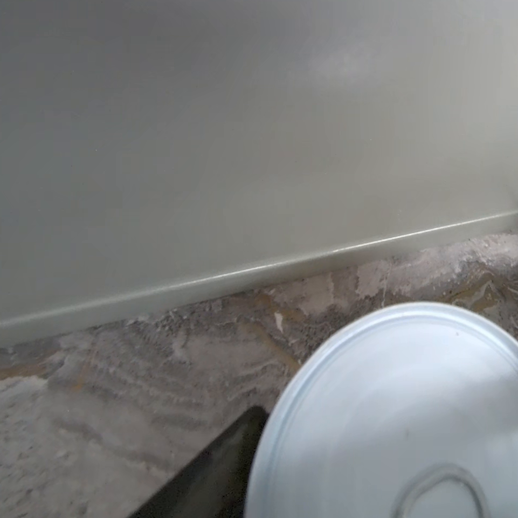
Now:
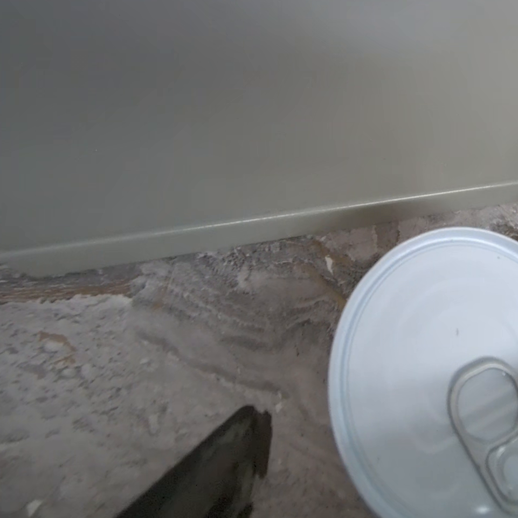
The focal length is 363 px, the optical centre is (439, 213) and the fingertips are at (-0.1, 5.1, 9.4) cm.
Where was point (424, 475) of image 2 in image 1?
out of view
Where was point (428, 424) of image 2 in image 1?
out of view
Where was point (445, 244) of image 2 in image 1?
[399, 321]
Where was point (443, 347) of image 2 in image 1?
[390, 453]
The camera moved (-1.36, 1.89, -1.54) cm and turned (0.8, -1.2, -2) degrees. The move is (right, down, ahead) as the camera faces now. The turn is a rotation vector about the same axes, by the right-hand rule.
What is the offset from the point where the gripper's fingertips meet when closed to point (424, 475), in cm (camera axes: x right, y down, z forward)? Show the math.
Match in image 1: out of view, so can't triangulate
Depth ≈ 8.6 cm
Right of the camera ≈ -0.3 cm
Down from the camera ≈ 5.8 cm
From the fingertips = (right, down, depth) - fingertips = (-0.3, 5.8, 8.6) - (-0.1, 5.1, 9.4) = (-0.2, 0.7, -0.8) cm
Would closing now pinch that exact spot? yes
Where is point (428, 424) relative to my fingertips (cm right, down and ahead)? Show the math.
Match in image 1: out of view, so can't triangulate
Depth ≈ 9.1 cm
Right of the camera ≈ -0.3 cm
Down from the camera ≈ 4.9 cm
From the fingertips = (right, down, depth) - fingertips = (-0.3, 4.9, 9.1) - (-0.1, 5.1, 9.4) = (-0.2, -0.2, -0.3) cm
Would closing now pinch that exact spot? yes
